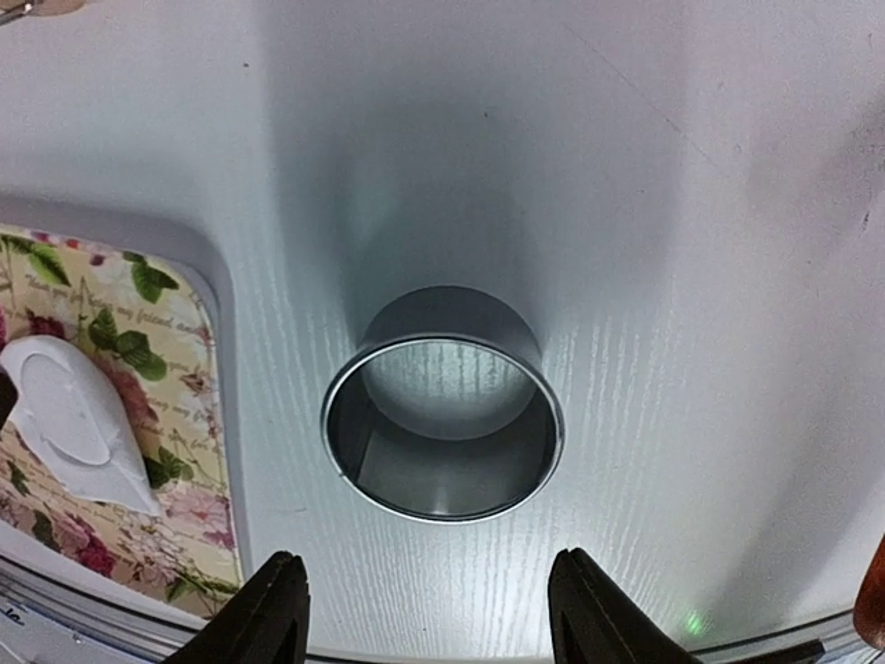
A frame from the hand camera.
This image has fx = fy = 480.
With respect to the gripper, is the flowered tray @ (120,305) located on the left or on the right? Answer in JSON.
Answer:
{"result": "left"}
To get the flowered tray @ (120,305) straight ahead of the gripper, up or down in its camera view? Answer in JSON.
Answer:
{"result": "up"}
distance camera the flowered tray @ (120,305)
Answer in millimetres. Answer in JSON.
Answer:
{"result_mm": 141}
